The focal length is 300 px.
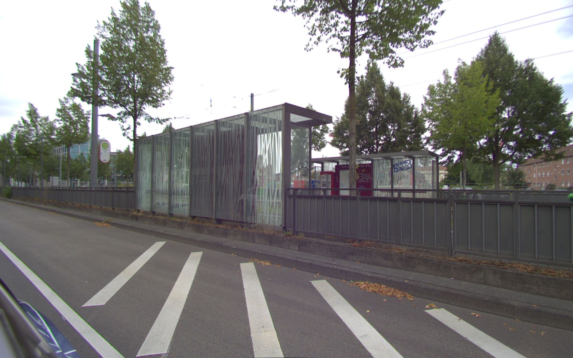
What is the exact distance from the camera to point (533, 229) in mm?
3614

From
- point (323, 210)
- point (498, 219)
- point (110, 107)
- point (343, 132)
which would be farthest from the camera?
point (343, 132)

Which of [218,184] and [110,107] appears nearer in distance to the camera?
[218,184]

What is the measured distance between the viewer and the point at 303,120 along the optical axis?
800 centimetres

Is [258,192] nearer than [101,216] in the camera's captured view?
Yes

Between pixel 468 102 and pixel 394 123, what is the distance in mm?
13171

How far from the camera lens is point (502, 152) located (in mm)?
23057

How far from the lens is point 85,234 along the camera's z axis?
346 inches

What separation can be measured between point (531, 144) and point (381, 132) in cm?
1103

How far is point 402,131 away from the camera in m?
26.4

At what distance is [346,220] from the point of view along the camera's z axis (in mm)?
5257

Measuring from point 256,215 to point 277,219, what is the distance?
906 mm

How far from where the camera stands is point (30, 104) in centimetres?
2470

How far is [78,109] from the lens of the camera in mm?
18263

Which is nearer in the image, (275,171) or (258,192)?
(275,171)

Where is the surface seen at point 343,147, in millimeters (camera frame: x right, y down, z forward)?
(6507, -3162, 31435)

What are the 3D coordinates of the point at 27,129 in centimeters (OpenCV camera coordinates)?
(-2114, -394, 2469)

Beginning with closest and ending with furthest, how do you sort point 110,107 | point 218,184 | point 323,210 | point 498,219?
point 498,219, point 323,210, point 218,184, point 110,107

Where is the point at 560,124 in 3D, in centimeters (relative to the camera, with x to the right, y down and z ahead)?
(1808, -339, 1935)

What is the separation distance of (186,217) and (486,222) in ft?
23.6

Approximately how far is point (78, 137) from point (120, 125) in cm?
768

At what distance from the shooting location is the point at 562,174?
76030 millimetres

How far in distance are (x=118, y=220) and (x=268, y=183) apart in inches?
292
